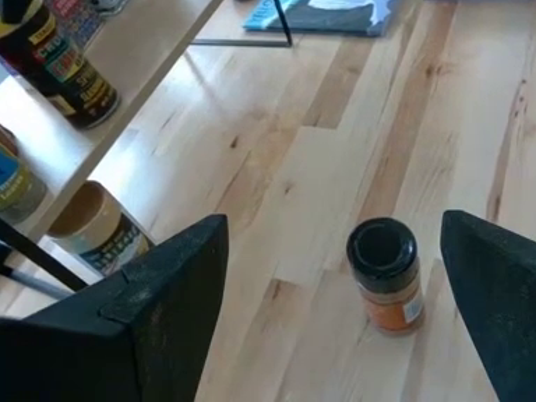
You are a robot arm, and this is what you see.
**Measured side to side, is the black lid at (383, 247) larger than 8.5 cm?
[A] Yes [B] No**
[B] No

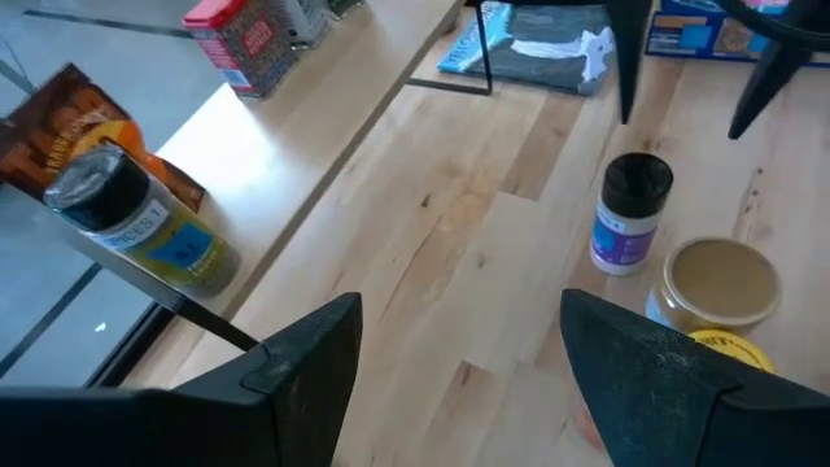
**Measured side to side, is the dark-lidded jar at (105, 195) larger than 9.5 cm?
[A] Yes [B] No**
[B] No

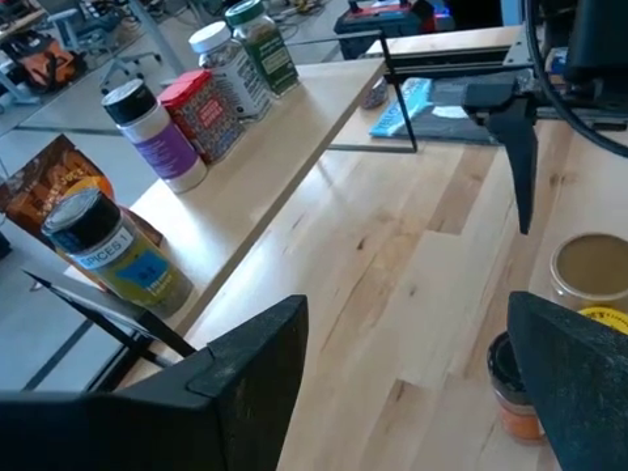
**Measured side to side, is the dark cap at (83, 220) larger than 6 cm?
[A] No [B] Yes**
[A] No

